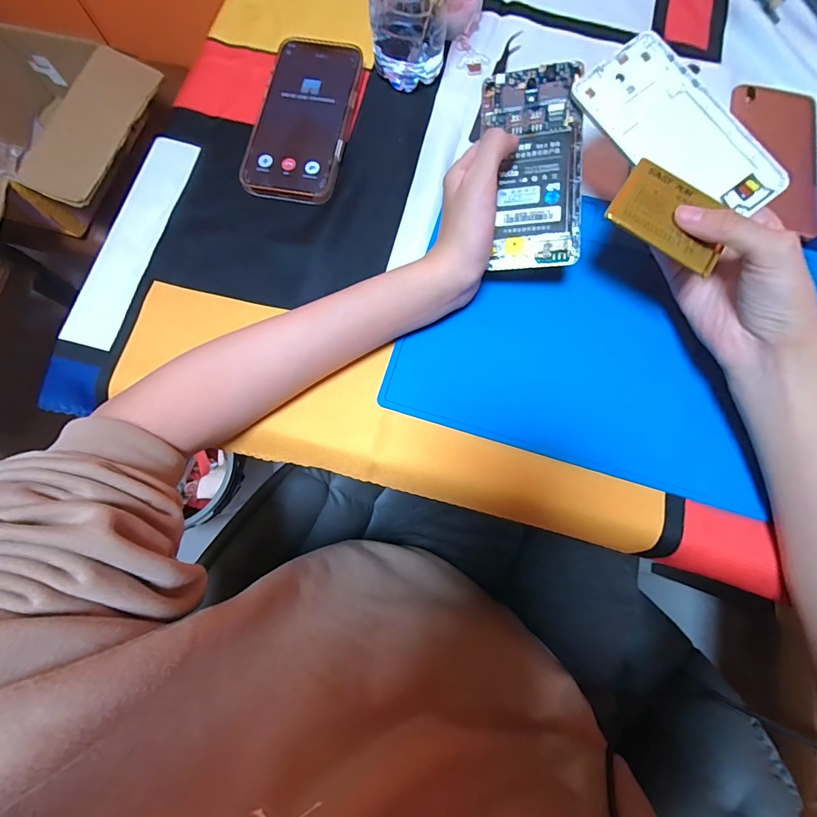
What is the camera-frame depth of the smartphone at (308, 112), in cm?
35.3
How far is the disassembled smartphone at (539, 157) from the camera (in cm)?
28.1
